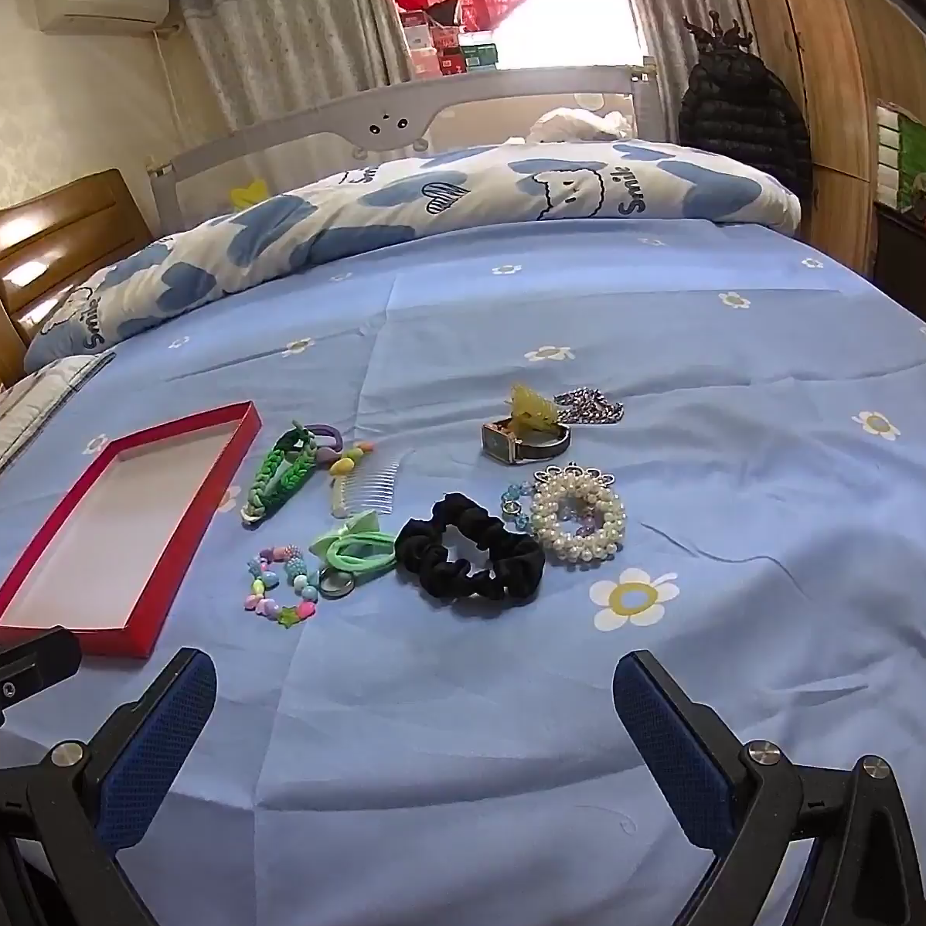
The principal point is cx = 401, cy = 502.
Along the camera axes (x right, y down, z forward), how far is the watch from the camera in each direction? Give signed values in centimetres. (6.2, -5.3, 33.9)
Relative to the camera, what is the 3D location of the black scrunchie? Give three values in centimetres along the axes x right, y down, z forward. (5.4, 2.2, 24.4)
